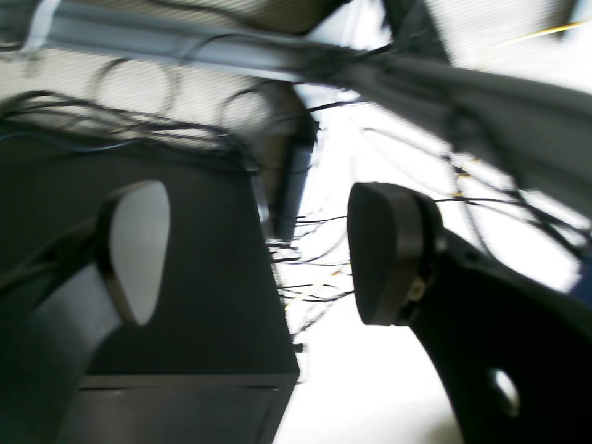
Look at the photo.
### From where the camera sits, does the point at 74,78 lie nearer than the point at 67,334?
No

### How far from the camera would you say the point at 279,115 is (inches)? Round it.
14in

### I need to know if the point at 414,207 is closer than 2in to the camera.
No

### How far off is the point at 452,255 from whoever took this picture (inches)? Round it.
3in

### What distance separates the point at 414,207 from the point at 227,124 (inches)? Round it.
12in

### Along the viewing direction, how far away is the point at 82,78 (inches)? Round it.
12in

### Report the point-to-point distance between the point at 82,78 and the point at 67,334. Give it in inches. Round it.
12in

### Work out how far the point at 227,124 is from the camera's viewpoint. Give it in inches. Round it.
14in

